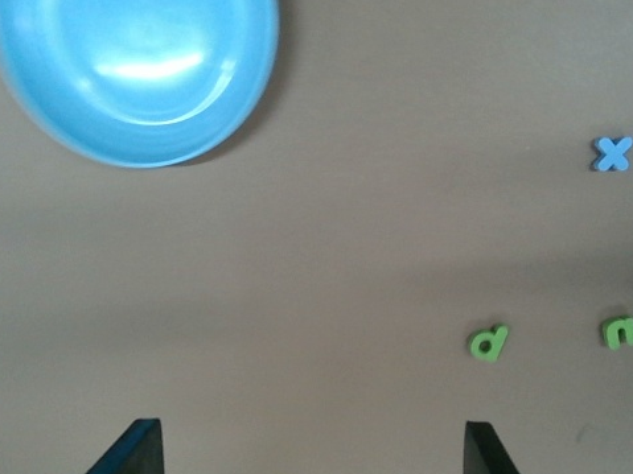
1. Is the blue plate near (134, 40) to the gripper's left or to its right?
left
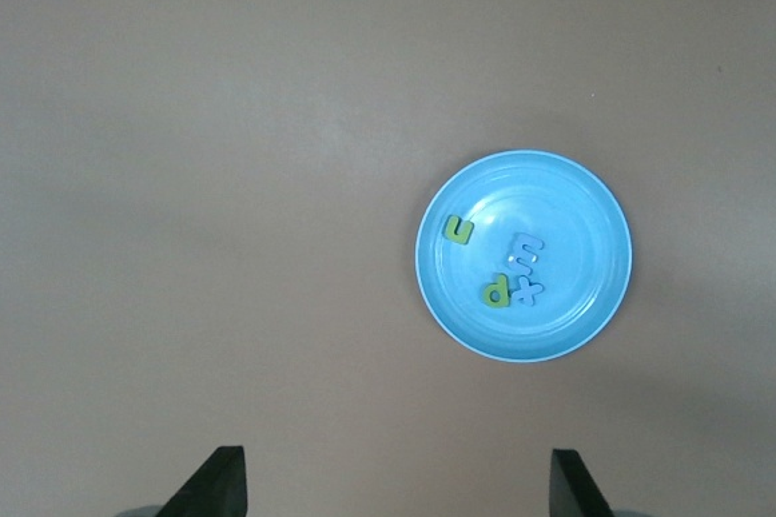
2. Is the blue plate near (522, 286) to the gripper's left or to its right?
right
